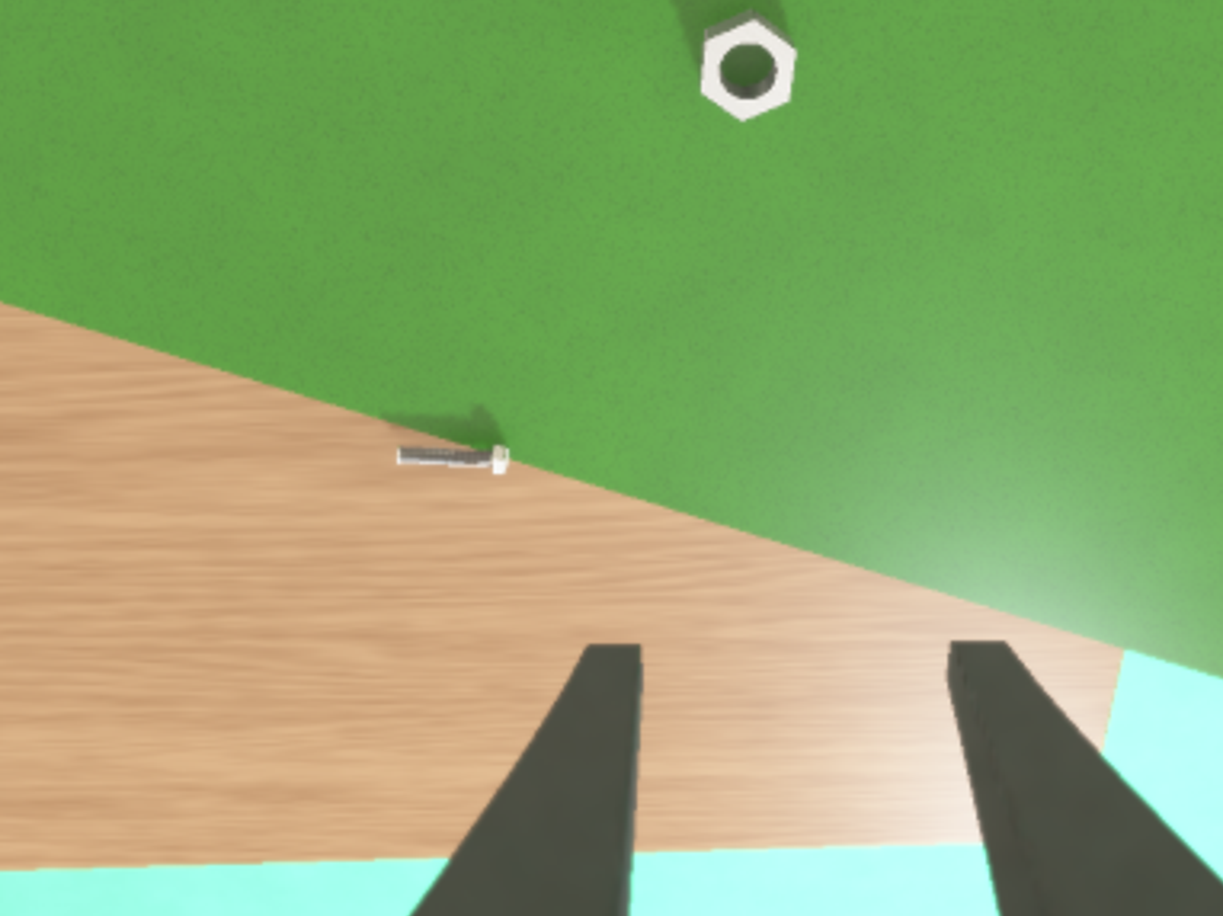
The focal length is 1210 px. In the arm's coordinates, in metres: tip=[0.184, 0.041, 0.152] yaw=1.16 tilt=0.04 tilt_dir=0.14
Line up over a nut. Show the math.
Nut: at (760, 91)
Spot straight below the gripper: (719, 56)
Error right in the picture: about 0.012 m
Error up in the picture: about -0.008 m
Picture right, in the arm's axes = (cos(yaw), sin(yaw)) = (cos(1.16), sin(1.16)) = (0.399, 0.917)
Picture up, in the arm's axes = (-sin(yaw), cos(yaw)) = (-0.917, 0.399)
Move = error right * picture right + error up * picture up = 0.012 * (0.399, 0.917) + (-0.008) * (-0.917, 0.399) = (0.012, 0.008) m
New position = tip + move = (0.184, 0.041) + (0.012, 0.008) = (0.196, 0.049) m
Length of the move = sqrt(0.012^2 + 0.008^2) = 0.014 m
Lined up to begin with (within 0.02 m)? 0.014 < 0.02, so yes
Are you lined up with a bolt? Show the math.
Bolt: at (456, 456)
Spot straight below the gripper: (719, 56)
Error right in the picture: about -0.090 m
Error up in the picture: about -0.135 m
Picture right, in the arm's axes = (cos(yaw), sin(yaw)) = (cos(1.16), sin(1.16)) = (0.399, 0.917)
Picture up, in the arm's axes = (-sin(yaw), cos(yaw)) = (-0.917, 0.399)
Move = error right * picture right + error up * picture up = -0.090 * (0.399, 0.917) + (-0.135) * (-0.917, 0.399) = (0.088, -0.136) m
New position = tip + move = (0.184, 0.041) + (0.088, -0.136) = (0.272, -0.095) m
Length of the move = sqrt(0.088^2 + (-0.136)^2) = 0.162 m
Lined up (within 0.02 m)? 0.162 >= 0.02, so no
